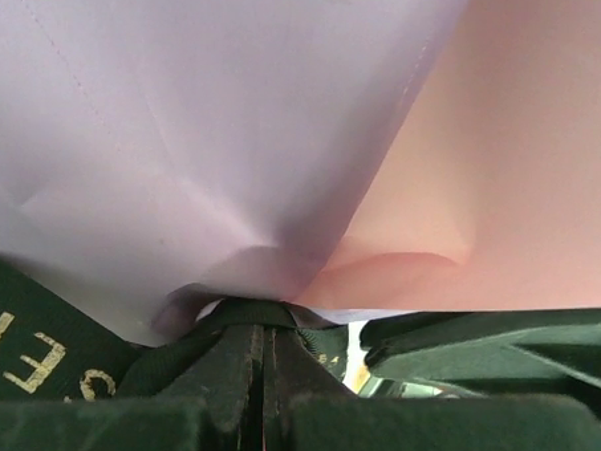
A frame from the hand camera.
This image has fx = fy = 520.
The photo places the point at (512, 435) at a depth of 33 millimeters.
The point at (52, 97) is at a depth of 104 millimeters.
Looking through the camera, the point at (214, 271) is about 133 millimeters away.
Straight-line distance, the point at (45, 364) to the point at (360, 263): 85 millimeters.
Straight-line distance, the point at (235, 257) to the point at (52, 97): 56 millimeters.
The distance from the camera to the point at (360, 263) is 147 millimeters.
